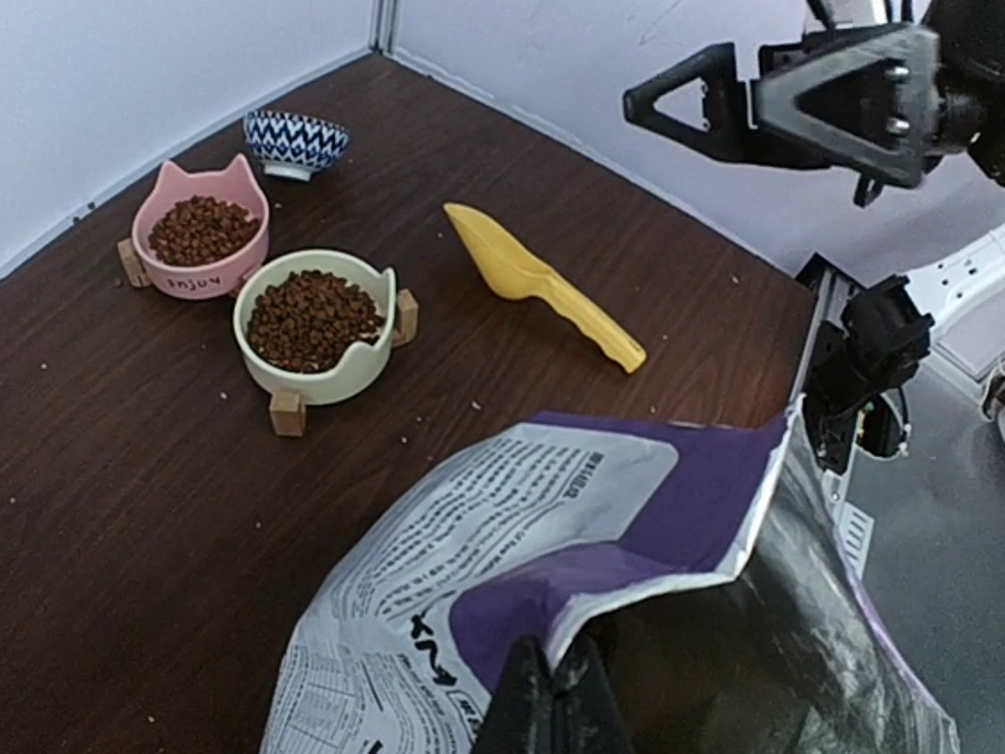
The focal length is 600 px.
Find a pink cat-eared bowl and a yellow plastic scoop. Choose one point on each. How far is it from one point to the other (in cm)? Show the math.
Pink cat-eared bowl: pixel (230, 185), depth ≈ 49.9 cm
Yellow plastic scoop: pixel (516, 274), depth ≈ 52.6 cm
Gap across the image ≈ 28.5 cm
Depth gap = 52.6 - 49.9 = 2.7 cm
Straight-line distance = √(gap across the image² + depth gap²) = √(28.5² + 2.7²) = 28.6 cm
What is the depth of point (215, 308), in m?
0.47
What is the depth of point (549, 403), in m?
0.51
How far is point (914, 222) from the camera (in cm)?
63.9
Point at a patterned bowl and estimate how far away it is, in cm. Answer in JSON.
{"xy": [292, 145], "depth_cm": 51.9}
